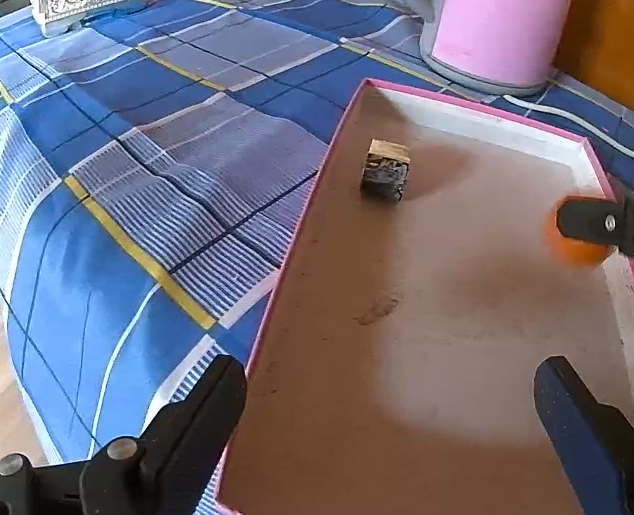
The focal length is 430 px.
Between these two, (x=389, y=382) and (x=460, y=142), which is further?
(x=460, y=142)

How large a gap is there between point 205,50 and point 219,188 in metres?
0.239

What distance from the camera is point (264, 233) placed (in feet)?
0.764

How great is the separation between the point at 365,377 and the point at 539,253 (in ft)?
0.443

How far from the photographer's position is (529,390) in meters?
0.175

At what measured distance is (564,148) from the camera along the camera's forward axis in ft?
0.955

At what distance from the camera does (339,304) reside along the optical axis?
0.666 ft

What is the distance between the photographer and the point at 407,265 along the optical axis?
0.725ft

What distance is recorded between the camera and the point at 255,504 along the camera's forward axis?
0.460 feet

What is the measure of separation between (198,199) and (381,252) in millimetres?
108

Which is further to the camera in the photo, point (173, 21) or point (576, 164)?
point (173, 21)

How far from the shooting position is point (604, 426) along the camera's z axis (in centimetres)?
7.1

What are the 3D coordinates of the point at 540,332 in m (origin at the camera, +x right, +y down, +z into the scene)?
(0.112, 0.040, 0.196)

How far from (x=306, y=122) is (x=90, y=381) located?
231mm

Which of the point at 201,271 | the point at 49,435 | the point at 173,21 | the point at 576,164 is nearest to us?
the point at 201,271

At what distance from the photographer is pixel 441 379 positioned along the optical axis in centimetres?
17.9

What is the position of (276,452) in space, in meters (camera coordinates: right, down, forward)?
(-0.018, 0.075, 0.155)

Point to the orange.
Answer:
[574,243]
